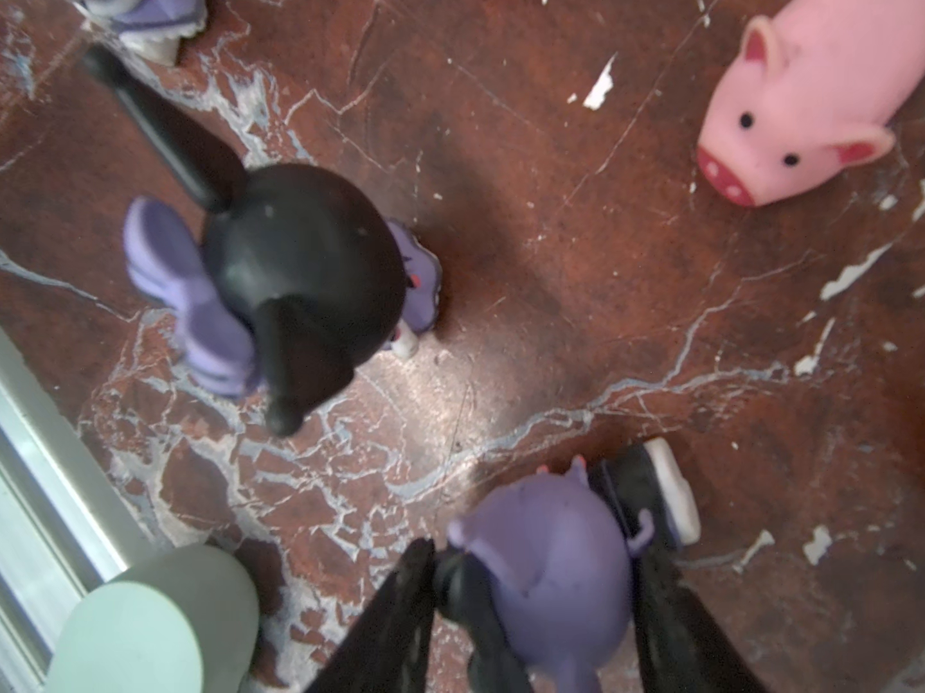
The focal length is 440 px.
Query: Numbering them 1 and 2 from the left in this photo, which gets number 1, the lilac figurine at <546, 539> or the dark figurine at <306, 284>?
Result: The dark figurine
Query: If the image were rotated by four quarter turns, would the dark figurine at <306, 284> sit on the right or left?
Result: Left
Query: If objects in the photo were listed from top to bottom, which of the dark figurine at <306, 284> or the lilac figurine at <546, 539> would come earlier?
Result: The dark figurine
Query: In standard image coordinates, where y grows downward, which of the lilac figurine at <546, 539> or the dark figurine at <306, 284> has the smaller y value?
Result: The dark figurine
